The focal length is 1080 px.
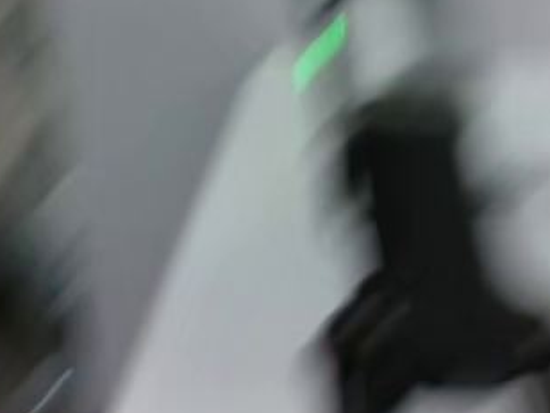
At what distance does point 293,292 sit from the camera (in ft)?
1.828

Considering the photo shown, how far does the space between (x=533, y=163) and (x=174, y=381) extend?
24.5 cm

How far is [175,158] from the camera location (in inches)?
35.60

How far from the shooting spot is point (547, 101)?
2.179 feet

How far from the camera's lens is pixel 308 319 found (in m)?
0.543

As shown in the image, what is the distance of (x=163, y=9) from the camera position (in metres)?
0.820

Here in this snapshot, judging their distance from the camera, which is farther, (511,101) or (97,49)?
(97,49)

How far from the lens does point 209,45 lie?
832 millimetres

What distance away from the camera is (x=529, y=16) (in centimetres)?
74.0

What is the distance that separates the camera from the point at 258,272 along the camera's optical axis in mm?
570

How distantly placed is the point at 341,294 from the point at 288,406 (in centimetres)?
7.4

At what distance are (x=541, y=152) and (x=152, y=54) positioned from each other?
13.63 inches

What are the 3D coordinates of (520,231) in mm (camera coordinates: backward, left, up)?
(-580, -131, -13)

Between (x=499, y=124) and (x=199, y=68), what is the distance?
0.929 feet

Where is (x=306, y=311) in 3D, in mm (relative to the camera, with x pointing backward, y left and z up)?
(-547, -16, -53)

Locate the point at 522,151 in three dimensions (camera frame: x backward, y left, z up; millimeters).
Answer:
(-630, -144, 32)

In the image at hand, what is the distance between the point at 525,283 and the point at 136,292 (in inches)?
20.23

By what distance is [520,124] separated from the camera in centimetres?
64.9

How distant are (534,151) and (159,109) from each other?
0.354m
